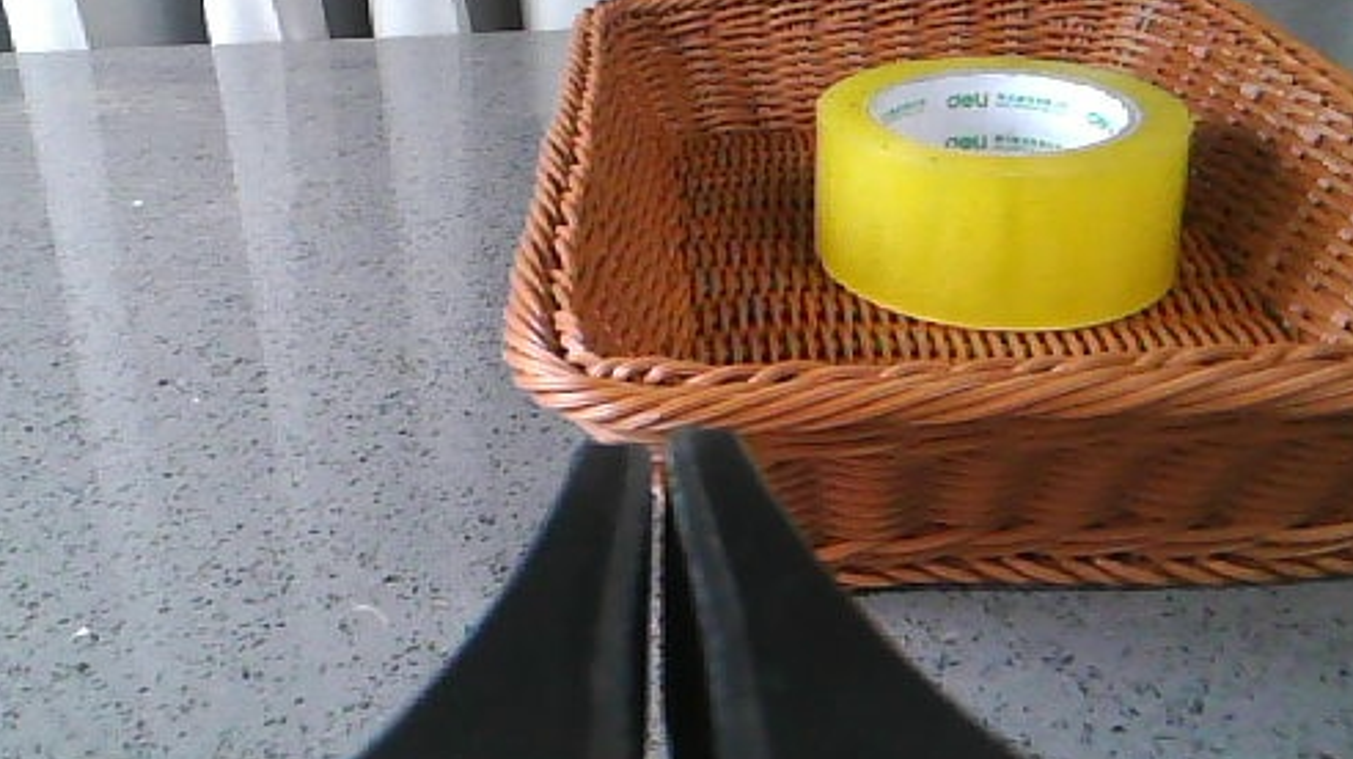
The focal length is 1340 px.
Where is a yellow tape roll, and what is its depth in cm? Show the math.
Location: (996, 191)
Opposite edges: (818, 193), (1181, 193)
Apparent span = 1181 - 818 = 363 px
Real span ≈ 10.5 cm
Distance from the camera = focal length × real span / apparent span = 1340 × 10.5 / 363 = 38.8 cm
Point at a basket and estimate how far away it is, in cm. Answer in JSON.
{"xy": [1332, 389], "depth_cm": 24.9}
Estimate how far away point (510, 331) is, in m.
0.280
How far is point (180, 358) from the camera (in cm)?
42.1
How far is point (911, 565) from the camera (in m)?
0.291
